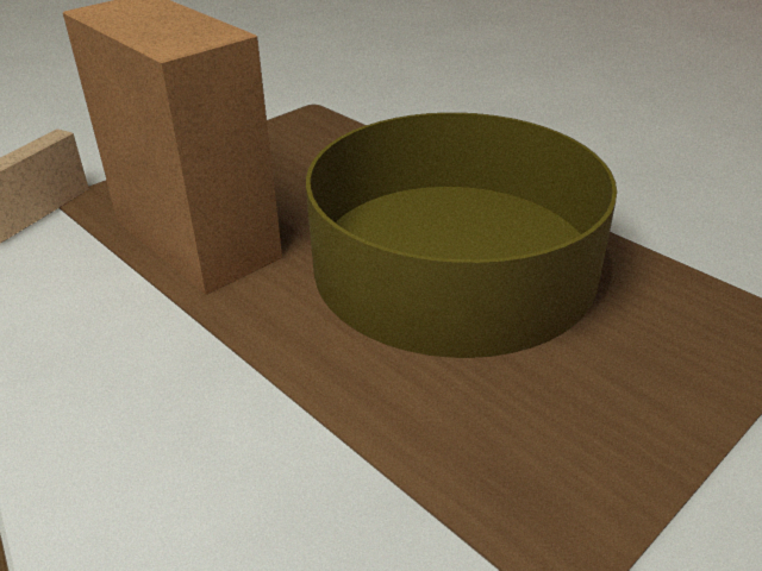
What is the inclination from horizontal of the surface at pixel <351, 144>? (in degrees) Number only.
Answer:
90
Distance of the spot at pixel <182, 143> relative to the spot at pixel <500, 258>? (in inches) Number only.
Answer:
6
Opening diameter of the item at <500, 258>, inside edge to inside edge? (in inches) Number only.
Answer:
6
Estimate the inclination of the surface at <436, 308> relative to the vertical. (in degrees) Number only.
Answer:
0
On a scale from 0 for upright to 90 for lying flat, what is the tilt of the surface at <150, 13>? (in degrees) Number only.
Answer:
90
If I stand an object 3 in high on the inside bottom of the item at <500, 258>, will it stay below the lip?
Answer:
no
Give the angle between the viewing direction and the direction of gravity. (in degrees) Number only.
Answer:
53
